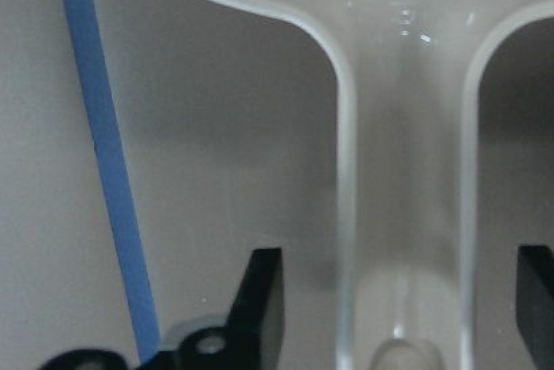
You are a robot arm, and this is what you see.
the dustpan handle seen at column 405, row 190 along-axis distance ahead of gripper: 0.9cm.
